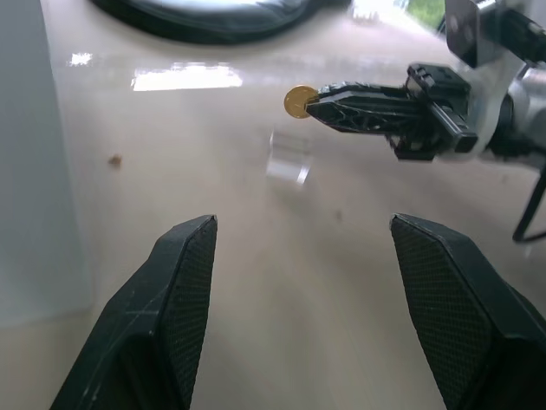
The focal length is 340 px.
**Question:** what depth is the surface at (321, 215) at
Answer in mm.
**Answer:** About 238 millimeters.

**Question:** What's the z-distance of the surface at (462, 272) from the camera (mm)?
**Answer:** 67 millimeters.

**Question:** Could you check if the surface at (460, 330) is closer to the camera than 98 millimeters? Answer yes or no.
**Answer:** yes

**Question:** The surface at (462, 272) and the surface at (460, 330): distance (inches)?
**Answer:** 0.4 inches or so.

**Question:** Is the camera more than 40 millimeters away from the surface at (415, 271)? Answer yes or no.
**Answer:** yes

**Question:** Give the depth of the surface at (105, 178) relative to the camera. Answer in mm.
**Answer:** The surface at (105, 178) sits about 222 millimeters away.

